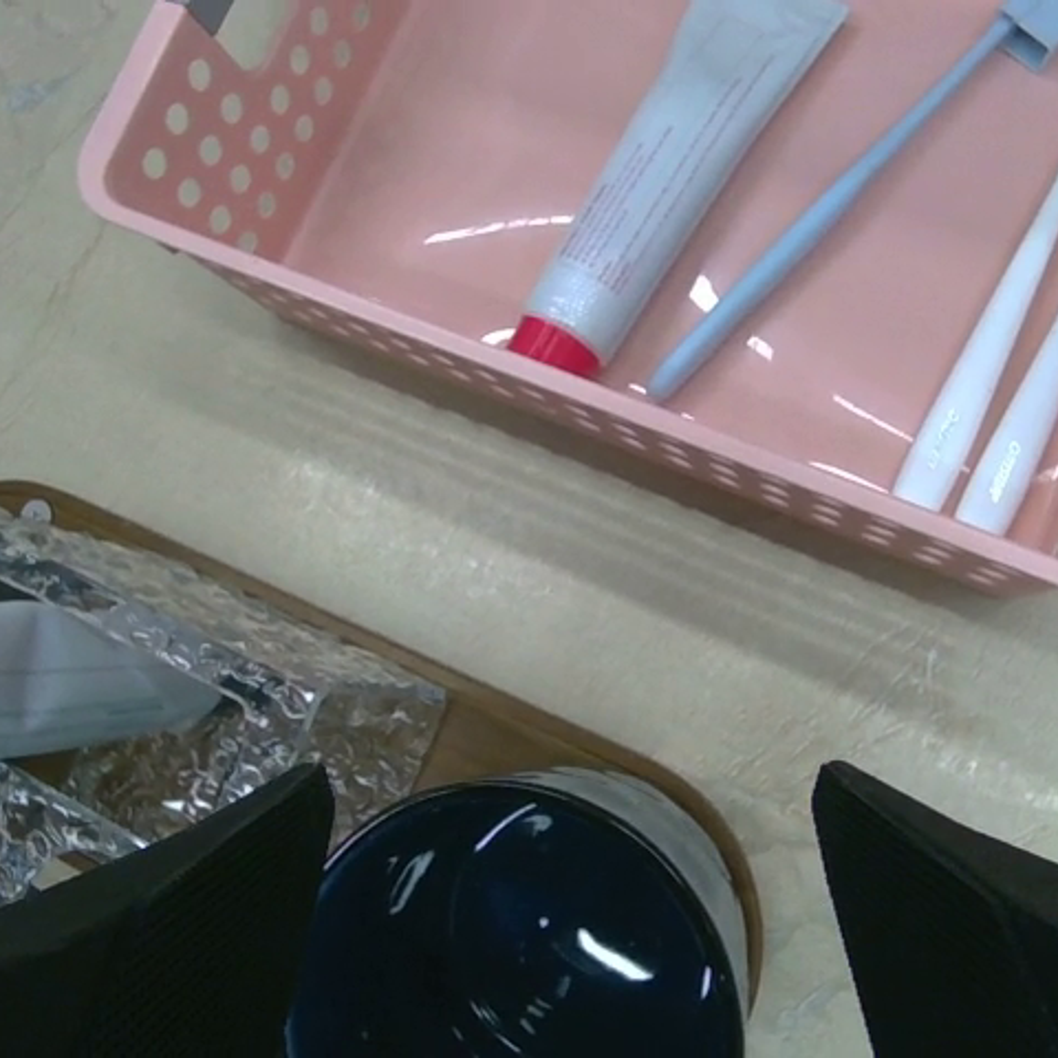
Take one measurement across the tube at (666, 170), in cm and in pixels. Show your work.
Real size ≈ 3.4 cm
Opposite edges: (621, 139), (711, 200)
Apparent size = sqrt((711 - 621)^2 + (200 - 139)^2) = 109 px
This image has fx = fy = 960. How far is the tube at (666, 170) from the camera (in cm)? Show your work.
Distance = focal length * real size / apparent size = 960 * 3.4 / 109 = 29.9 cm
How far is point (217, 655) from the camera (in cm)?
20.4
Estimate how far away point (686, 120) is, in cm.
29.6
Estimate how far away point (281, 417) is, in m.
0.33
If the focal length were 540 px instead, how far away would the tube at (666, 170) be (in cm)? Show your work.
Distance = focal length * real size / apparent size = 540 * 3.4 / 109 = 16.8 cm
